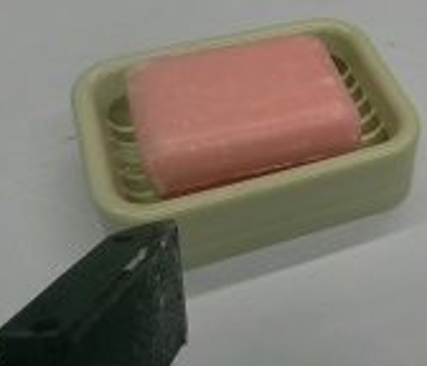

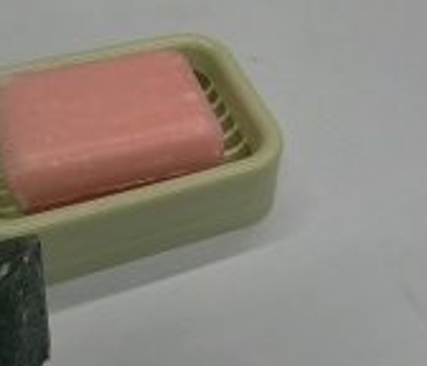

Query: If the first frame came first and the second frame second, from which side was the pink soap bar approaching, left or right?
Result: Right
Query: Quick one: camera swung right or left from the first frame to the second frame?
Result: Right
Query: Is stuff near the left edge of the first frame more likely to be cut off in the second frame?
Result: Yes
